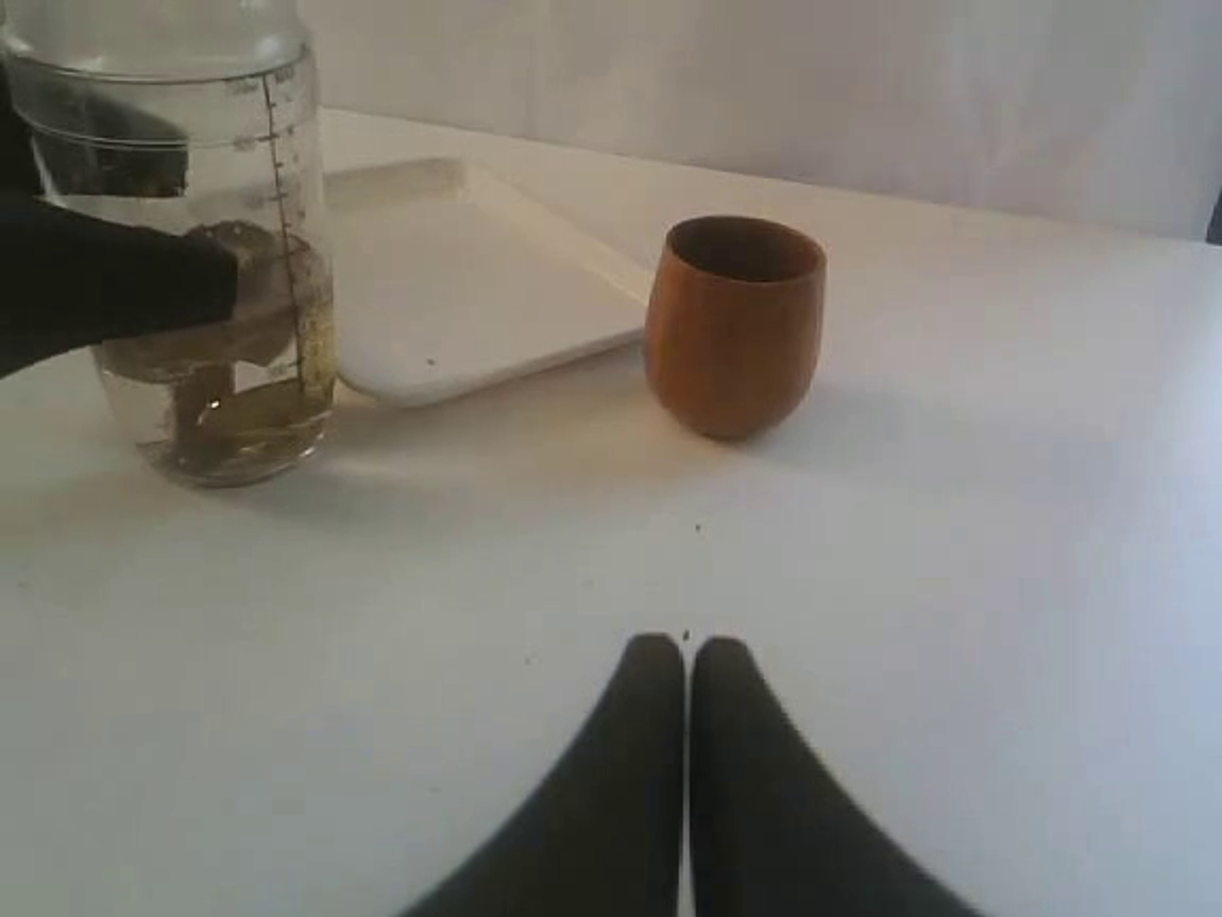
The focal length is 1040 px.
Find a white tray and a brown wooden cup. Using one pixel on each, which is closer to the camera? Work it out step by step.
White tray: at (469, 287), depth ≈ 53.4 cm
Brown wooden cup: at (737, 302), depth ≈ 39.6 cm
Depths: 39.6 < 53.4
Closer: brown wooden cup
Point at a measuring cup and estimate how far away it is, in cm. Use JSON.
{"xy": [166, 111], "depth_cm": 30.7}
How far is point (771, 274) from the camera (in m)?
0.446
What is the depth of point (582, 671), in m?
0.330
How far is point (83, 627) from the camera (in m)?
0.326
